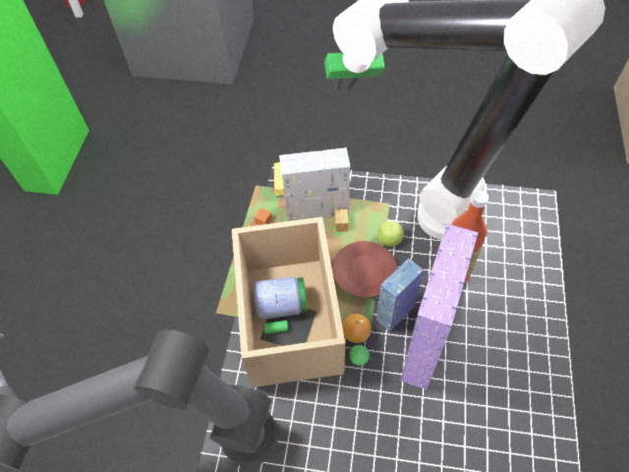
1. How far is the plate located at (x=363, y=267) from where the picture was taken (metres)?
1.41 m
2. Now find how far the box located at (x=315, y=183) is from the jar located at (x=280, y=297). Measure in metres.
0.28 m
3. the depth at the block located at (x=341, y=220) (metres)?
1.44 m
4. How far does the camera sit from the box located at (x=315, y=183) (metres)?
1.37 m
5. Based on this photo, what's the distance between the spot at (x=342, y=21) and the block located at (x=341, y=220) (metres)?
0.50 m
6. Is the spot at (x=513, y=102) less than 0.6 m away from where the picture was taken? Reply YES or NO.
NO
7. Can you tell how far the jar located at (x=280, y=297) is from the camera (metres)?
1.28 m
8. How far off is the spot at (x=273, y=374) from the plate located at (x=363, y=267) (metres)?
0.35 m
